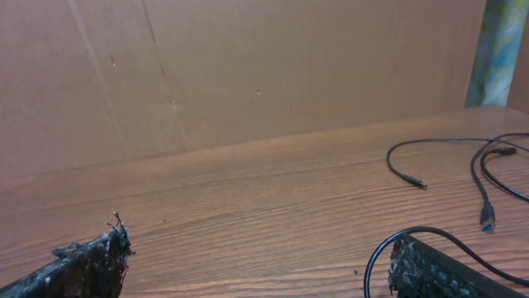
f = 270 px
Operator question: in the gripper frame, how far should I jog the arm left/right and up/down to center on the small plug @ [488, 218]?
It's 0.269 m right and 0.138 m down.

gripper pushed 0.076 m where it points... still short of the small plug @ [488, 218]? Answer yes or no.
yes

